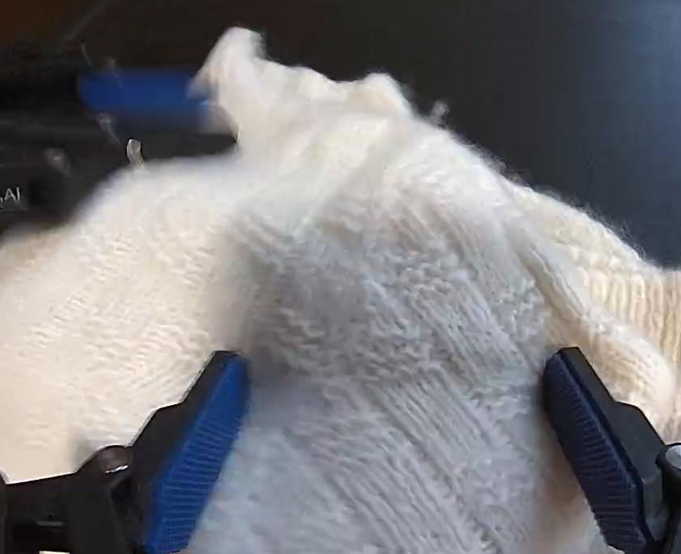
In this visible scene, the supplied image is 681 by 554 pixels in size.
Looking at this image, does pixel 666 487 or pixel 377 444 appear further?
pixel 377 444

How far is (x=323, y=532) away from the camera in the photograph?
108 mm

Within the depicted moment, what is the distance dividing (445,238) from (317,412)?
55 millimetres

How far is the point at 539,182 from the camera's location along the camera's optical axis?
168mm

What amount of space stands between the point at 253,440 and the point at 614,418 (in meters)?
0.083

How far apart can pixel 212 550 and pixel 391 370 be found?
0.065m

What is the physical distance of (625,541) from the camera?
0.065 metres

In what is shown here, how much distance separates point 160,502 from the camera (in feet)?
0.236

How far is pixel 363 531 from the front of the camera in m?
0.107

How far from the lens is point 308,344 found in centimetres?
12.8

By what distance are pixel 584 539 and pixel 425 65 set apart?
0.196 metres

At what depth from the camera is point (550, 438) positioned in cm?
11.0

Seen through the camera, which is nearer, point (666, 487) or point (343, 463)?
point (666, 487)

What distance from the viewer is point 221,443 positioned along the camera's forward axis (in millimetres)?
102

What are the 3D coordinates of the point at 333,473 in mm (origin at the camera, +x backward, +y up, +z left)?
(-114, -47, 2)

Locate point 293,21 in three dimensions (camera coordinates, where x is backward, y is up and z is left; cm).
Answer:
(-25.3, 14.1, 2.9)

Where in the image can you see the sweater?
[386,273]

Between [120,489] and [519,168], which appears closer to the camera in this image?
[120,489]
